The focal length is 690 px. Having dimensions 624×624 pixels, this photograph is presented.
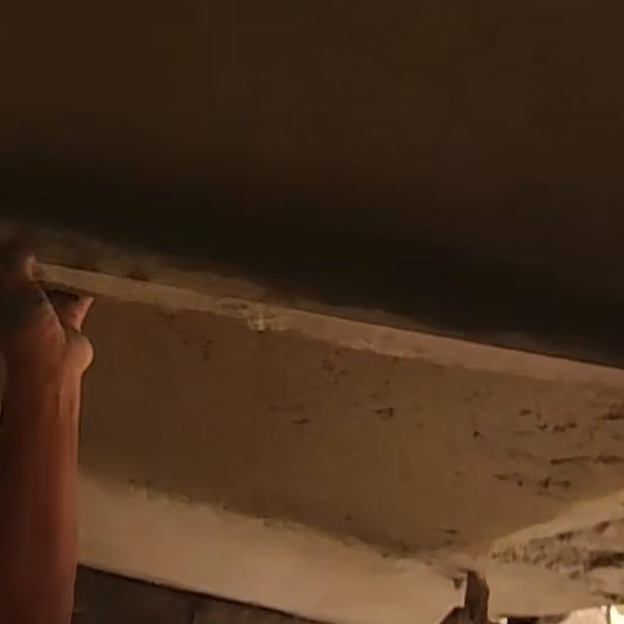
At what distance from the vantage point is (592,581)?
60.52 inches

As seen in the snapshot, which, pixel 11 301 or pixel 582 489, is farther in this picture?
pixel 582 489

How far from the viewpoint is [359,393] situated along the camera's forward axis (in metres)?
0.84

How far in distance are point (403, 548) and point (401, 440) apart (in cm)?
59.0

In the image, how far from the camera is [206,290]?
20.01 inches

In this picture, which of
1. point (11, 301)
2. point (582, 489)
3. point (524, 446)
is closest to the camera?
point (11, 301)

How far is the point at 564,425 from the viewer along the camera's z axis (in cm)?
76.4

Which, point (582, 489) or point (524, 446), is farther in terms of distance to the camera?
point (582, 489)

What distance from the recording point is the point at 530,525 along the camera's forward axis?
3.865 ft

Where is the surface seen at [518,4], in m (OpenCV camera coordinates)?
(0.095, -0.144, 0.348)

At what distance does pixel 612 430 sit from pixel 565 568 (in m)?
0.73

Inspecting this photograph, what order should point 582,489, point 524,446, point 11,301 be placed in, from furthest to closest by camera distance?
point 582,489 → point 524,446 → point 11,301

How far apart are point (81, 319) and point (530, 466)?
61.9 centimetres

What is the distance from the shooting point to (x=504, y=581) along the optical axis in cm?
198.5

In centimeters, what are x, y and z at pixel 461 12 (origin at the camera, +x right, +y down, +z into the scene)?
(7.2, -14.8, 36.1)

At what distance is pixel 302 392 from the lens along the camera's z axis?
87.6 centimetres

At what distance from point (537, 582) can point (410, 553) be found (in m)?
0.61

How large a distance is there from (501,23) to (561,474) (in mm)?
689

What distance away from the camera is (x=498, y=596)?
197.9 centimetres

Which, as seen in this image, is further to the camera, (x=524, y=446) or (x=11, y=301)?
(x=524, y=446)

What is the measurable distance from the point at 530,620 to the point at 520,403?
1485 mm

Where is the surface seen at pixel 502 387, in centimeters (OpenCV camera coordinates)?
(19.0, 8.0, 72.6)

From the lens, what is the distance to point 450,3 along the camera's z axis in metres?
0.36
